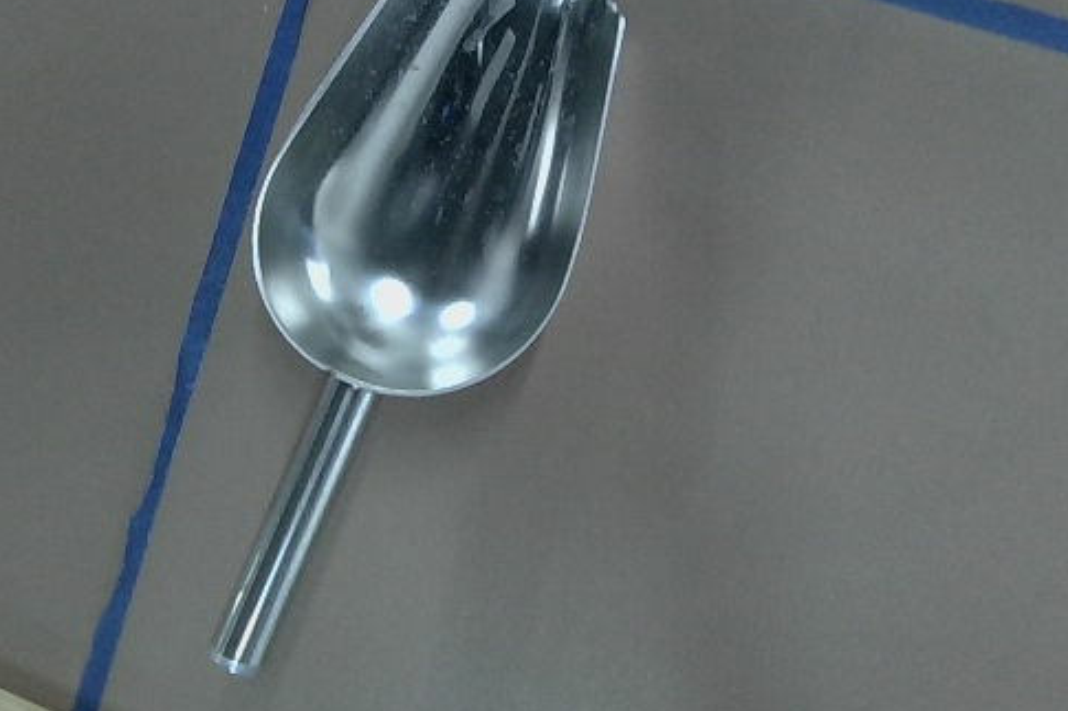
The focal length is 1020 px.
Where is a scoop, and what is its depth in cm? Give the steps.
Position in the image: (428, 186)
Edges: (253, 234), (494, 371)
Size in pixels = √((494 − 253)² + (371 − 234)²) = 277 px
Real size ≈ 8.7 cm
Depth = focal length × real size / size in pixels = 1020 × 8.7 / 277 = 32.0 cm
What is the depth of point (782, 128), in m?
0.327
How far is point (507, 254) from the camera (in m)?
0.328
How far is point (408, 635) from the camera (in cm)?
35.8
